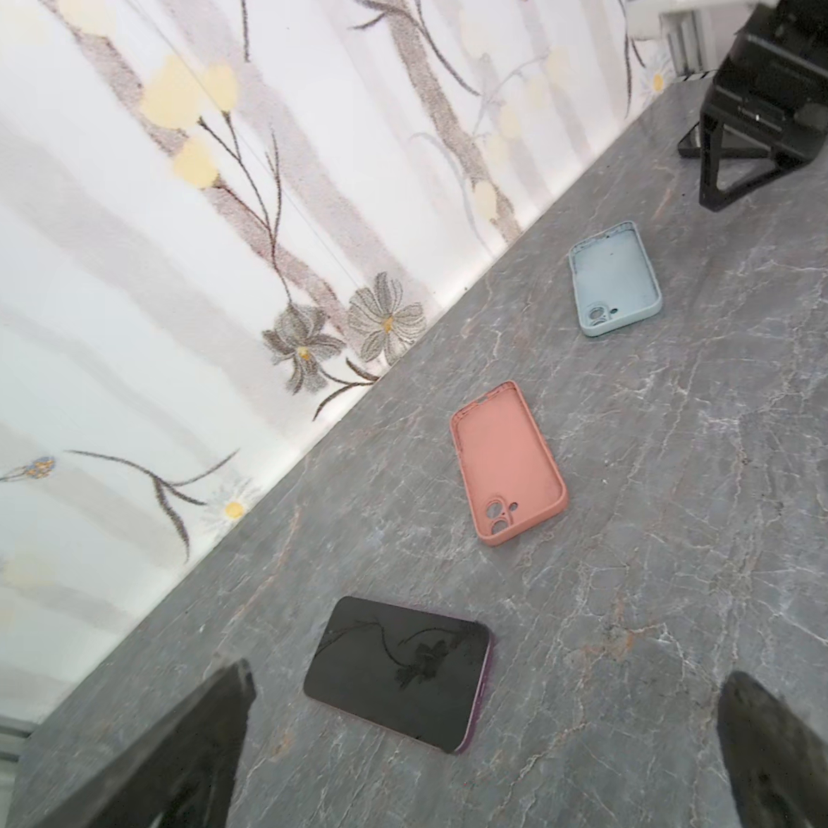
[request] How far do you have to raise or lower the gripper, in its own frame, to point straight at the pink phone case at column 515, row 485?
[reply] down by 12.8cm
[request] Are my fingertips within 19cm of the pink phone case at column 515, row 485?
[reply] no
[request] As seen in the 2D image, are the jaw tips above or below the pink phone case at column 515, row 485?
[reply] below
